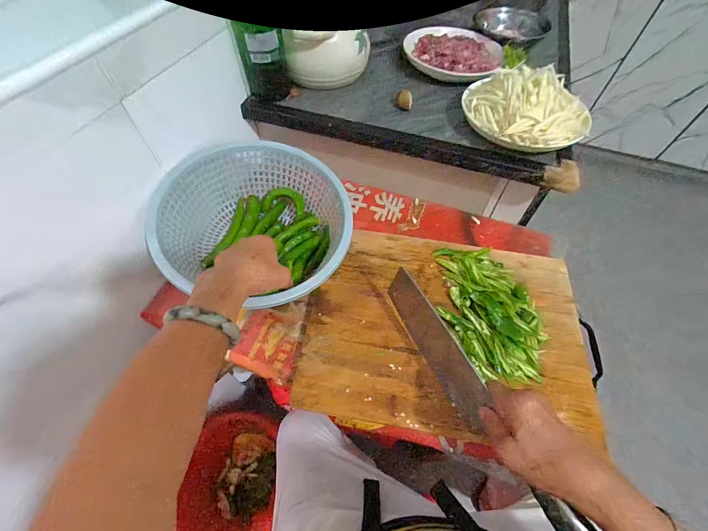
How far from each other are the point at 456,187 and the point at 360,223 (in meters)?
0.21

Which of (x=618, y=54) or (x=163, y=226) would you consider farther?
(x=618, y=54)

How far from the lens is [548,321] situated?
19.06 inches

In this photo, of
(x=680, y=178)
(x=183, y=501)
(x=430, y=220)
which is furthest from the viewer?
(x=680, y=178)

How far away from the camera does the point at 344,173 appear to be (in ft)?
2.31

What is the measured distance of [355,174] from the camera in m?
0.70

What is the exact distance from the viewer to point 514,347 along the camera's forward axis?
1.427 ft

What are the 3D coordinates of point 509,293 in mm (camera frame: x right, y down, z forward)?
(234, 42, 476)

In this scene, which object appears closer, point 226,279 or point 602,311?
point 226,279

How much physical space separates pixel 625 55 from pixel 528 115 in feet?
4.21

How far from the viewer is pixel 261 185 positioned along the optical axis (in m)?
0.56

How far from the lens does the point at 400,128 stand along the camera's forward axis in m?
0.56

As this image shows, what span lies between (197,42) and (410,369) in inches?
21.11

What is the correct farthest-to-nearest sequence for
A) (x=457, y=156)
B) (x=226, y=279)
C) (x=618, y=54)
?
1. (x=618, y=54)
2. (x=457, y=156)
3. (x=226, y=279)

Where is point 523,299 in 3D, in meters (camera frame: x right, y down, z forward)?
(0.252, 0.051, 0.469)

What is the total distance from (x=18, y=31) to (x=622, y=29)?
1747 mm

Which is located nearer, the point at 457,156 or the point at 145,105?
the point at 145,105

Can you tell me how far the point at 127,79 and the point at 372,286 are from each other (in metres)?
0.41

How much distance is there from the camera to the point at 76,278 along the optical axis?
1.290 ft

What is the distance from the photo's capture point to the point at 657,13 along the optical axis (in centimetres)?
110.1

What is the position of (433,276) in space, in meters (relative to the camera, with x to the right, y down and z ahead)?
(0.130, 0.018, 0.514)

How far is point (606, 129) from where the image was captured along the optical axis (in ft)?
5.25

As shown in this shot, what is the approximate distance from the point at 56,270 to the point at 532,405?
0.54m
